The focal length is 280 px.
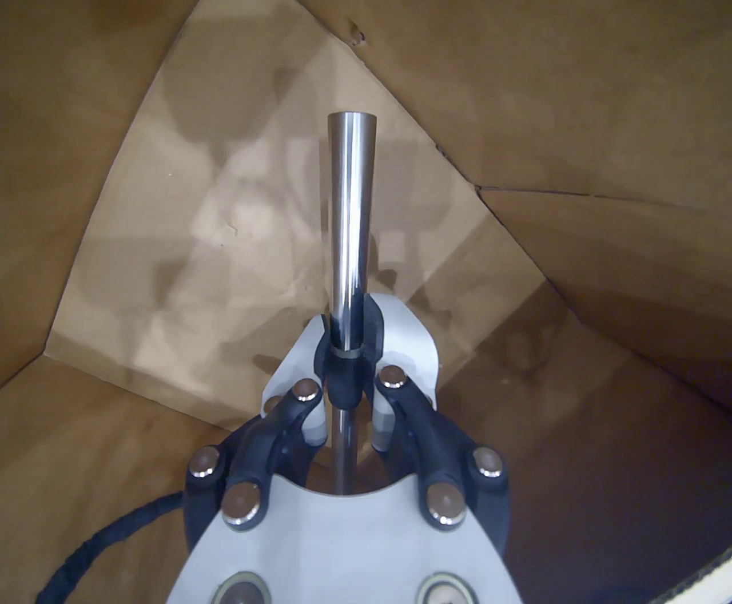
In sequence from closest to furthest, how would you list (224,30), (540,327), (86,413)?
1. (224,30)
2. (86,413)
3. (540,327)

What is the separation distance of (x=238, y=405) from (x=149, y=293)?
0.091 meters

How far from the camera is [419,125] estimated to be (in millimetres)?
132

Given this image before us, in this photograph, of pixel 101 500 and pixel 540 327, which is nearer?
pixel 101 500

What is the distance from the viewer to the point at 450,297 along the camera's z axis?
0.178 m

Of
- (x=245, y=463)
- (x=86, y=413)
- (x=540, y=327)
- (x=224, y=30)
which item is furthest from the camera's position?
(x=540, y=327)

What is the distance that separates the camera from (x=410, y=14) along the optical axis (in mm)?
74

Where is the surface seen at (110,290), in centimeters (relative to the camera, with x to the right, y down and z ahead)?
(-13.4, -0.9, 14.5)

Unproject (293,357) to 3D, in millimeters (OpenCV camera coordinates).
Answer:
(-24, 19, 102)

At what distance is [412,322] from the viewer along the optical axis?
10.5 cm

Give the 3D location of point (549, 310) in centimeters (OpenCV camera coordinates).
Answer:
(13.7, 0.3, 19.4)

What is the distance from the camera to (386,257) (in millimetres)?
160

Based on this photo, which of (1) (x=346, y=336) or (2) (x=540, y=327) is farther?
(2) (x=540, y=327)

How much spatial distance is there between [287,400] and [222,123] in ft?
0.402

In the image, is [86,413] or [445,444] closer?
[445,444]

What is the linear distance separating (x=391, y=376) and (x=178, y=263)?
12.8 centimetres

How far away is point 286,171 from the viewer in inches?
5.20

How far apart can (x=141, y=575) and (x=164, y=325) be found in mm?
116

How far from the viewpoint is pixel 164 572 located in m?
0.117

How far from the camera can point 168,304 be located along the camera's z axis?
0.499 ft

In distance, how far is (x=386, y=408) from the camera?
8.1cm

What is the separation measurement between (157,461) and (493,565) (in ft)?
0.563

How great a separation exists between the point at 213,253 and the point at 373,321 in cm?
9.7
